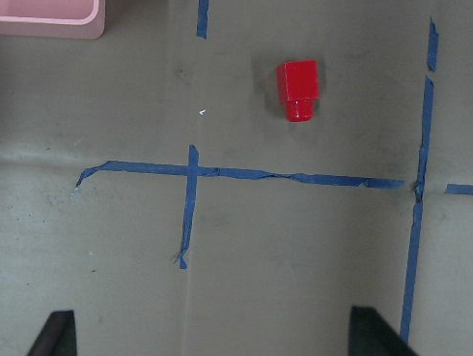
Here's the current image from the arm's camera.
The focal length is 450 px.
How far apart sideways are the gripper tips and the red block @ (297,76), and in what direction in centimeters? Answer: right 10.1
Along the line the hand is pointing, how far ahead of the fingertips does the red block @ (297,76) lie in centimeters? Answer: 27.7
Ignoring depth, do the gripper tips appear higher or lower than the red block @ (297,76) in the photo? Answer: lower
